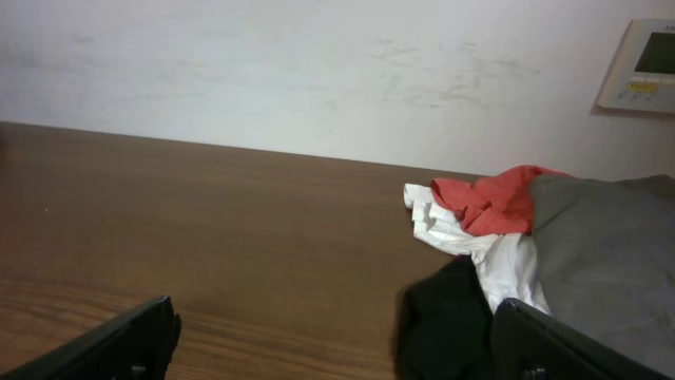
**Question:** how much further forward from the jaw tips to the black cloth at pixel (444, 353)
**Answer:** 11.6 cm

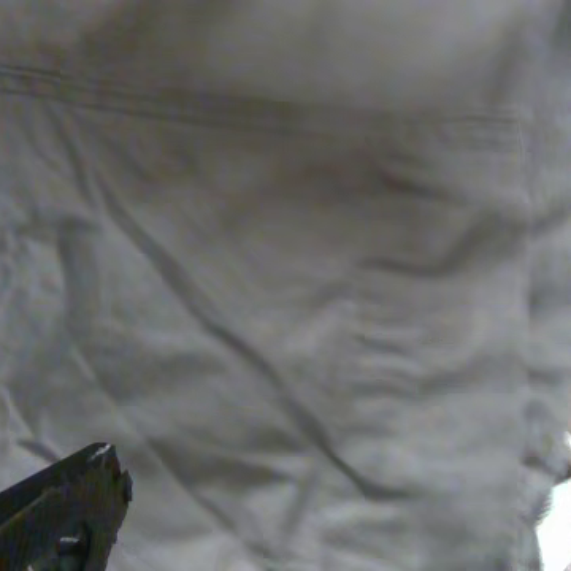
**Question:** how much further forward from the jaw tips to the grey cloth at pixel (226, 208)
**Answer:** 13.3 cm

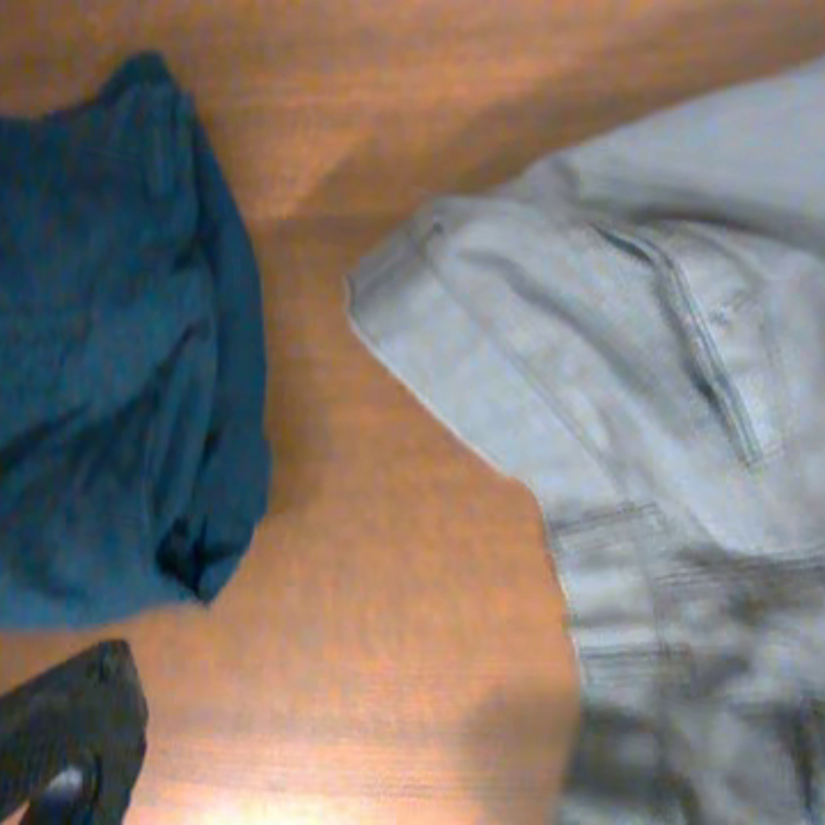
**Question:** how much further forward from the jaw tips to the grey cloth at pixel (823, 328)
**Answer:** 18.1 cm

